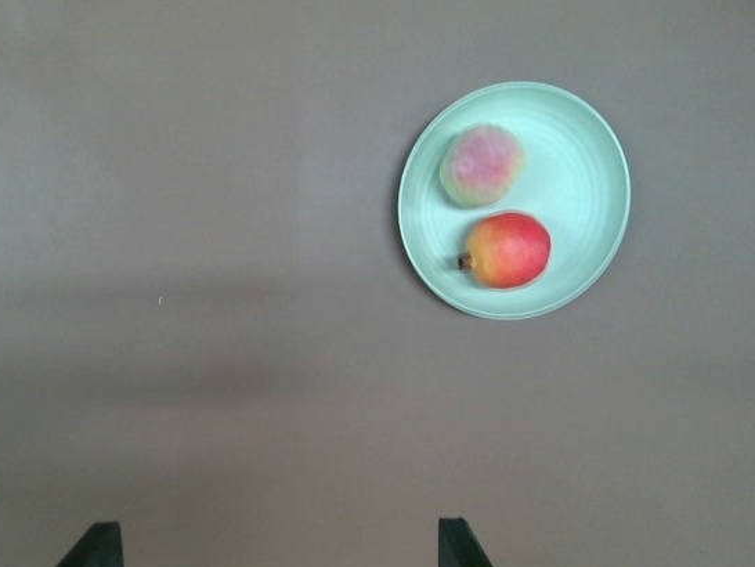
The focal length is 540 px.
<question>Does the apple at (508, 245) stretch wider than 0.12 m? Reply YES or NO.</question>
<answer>NO</answer>
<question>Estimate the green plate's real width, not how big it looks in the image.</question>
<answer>0.228 m</answer>
